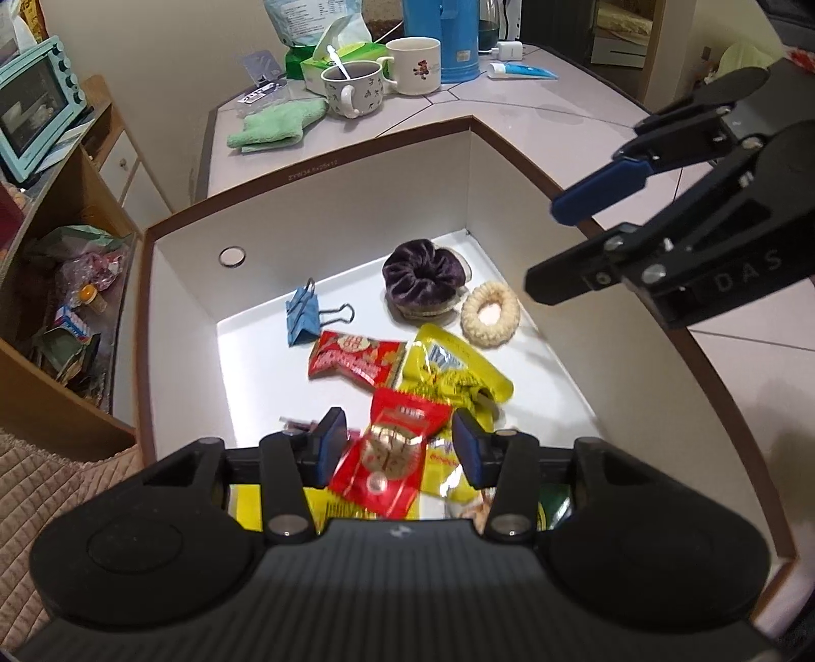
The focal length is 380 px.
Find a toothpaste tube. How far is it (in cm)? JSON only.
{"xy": [496, 70], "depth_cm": 52.0}
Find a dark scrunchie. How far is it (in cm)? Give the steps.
Pixel: (423, 274)
Endpoints: (388, 257), (455, 298)
Span in the image = sqrt((455 - 388)^2 + (298 - 257)^2) = 79 px
Real span: about 5.9 cm
Distance from the camera = focal length * real span / span in the image = 380 * 5.9 / 79 = 28.4 cm
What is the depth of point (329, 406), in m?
0.257
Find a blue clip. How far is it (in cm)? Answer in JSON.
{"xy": [304, 325], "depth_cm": 27.4}
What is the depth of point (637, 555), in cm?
4.4
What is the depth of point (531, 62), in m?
0.602
